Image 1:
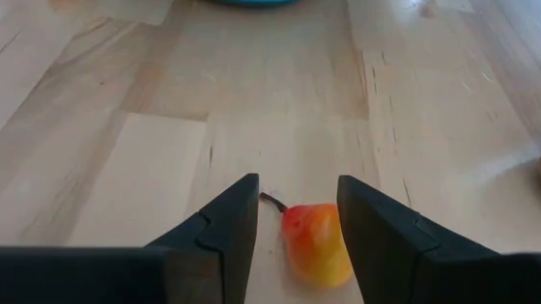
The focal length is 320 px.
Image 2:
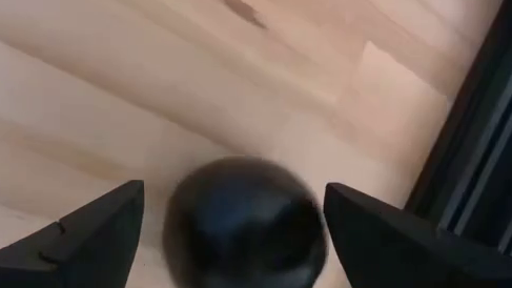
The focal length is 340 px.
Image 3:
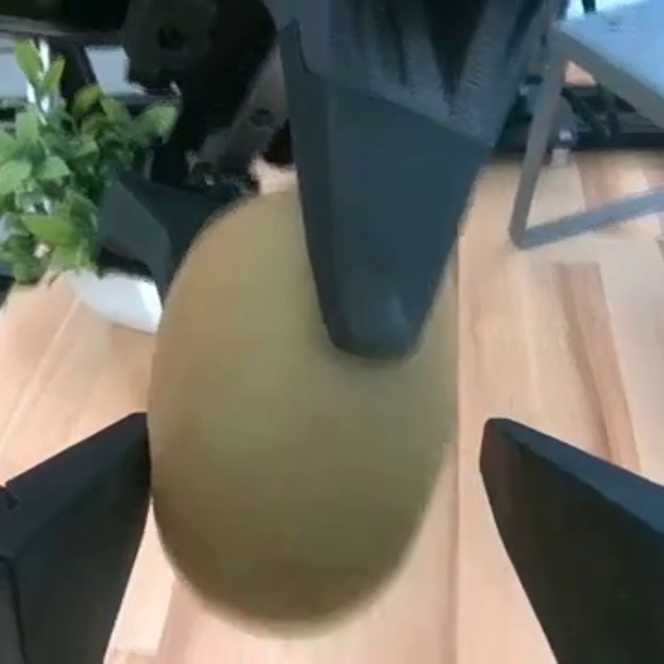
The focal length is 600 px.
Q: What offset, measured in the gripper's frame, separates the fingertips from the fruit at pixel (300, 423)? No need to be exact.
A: Left by 0.01 metres, then up by 0.02 metres, then back by 0.02 metres.
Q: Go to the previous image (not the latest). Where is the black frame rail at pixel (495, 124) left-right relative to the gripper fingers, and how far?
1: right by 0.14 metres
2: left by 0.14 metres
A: 1
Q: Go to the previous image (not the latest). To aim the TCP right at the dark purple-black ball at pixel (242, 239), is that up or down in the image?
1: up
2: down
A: 2
